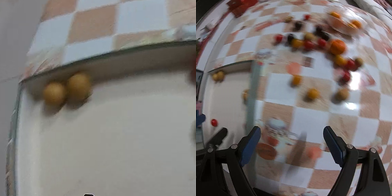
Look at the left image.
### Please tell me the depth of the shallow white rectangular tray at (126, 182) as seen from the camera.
0.175 meters.

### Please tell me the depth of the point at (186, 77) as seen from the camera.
0.199 meters.

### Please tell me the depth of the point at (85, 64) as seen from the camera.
0.215 meters.

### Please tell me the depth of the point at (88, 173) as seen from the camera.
0.192 meters.

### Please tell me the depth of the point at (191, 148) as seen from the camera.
0.167 meters.

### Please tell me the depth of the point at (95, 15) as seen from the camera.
0.287 meters.

